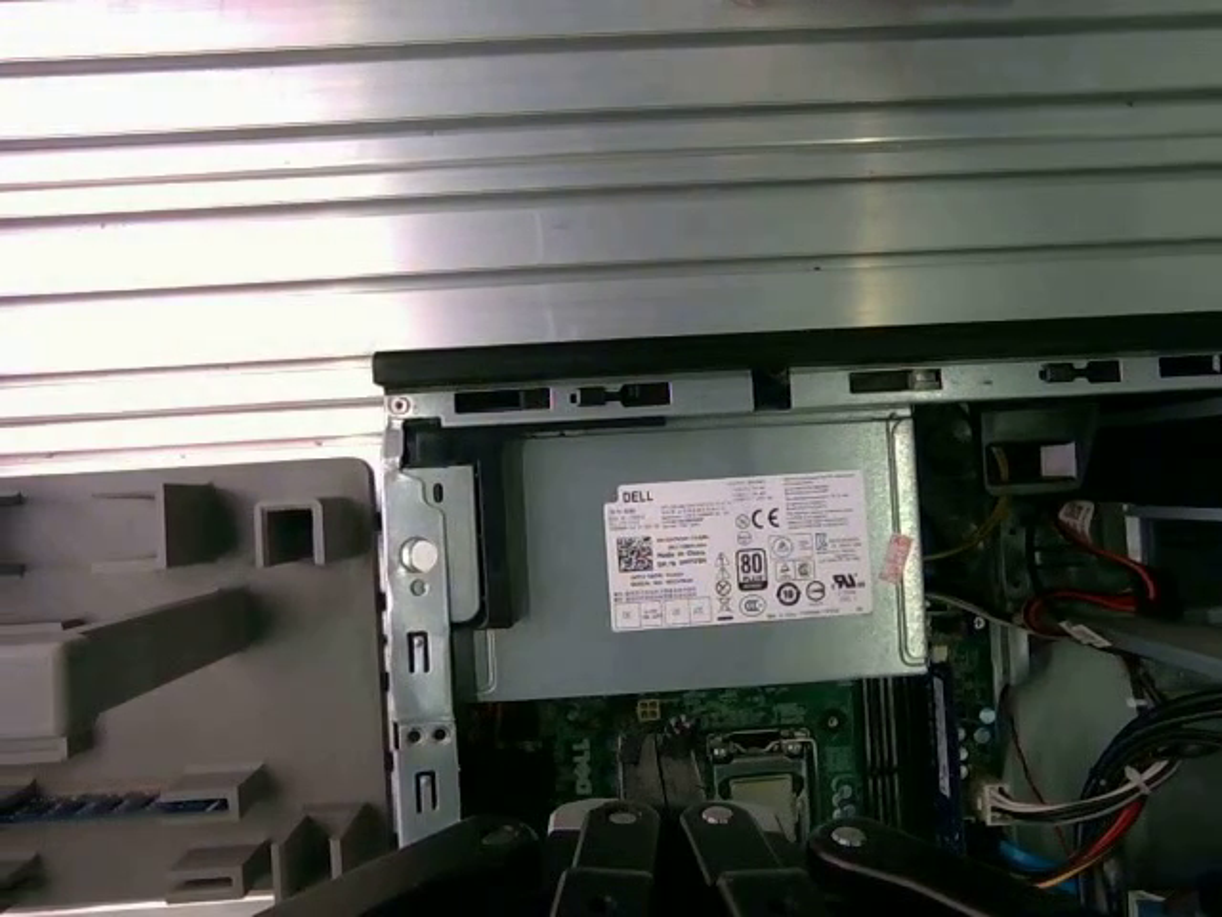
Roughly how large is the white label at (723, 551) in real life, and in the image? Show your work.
Physical span ≈ 7.6 cm
Edges: (608, 559), (868, 542)
Apparent span = √((868 - 608)² + (559 - 542)²) = 261 px
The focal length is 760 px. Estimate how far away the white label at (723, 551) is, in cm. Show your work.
Depth = focal length · physical span / apparent span = 760 · 7.6 / 261 = 22.1 cm
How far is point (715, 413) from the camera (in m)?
0.215
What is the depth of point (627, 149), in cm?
38.3
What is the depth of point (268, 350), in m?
0.378
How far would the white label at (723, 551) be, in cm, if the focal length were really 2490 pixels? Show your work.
Depth = focal length · physical span / apparent span = 2490 · 7.6 / 261 = 72.5 cm
